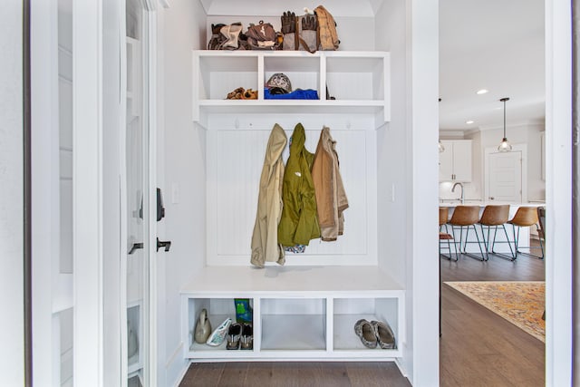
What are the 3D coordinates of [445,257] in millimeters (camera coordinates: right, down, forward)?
(2345, 971, 4188)

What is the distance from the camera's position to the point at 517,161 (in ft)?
19.9

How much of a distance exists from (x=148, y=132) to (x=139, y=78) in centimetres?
24

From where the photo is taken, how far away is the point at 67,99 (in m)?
0.49

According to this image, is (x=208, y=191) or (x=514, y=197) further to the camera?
(x=514, y=197)

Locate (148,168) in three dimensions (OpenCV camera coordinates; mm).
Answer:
(-610, -109, 1194)

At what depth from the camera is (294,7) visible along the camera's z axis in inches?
85.9

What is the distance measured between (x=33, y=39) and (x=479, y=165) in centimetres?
775

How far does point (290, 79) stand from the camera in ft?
7.32

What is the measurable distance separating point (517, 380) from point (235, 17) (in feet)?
10.2

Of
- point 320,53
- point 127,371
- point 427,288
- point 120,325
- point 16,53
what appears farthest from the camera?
point 320,53

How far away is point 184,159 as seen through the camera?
5.59 ft

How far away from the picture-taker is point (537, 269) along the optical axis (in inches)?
144

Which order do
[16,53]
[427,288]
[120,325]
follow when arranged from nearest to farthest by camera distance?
[16,53], [120,325], [427,288]

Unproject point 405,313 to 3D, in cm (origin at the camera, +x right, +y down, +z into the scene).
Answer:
(69, 72, 166)

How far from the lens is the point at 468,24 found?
246 centimetres

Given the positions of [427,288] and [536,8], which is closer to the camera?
[427,288]

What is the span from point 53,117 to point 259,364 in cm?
177

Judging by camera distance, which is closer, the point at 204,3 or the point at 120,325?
the point at 120,325

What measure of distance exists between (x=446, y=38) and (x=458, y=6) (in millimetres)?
494

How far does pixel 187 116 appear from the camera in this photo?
5.76 ft

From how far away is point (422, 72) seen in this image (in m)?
1.51

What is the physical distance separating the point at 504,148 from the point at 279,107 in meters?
5.22
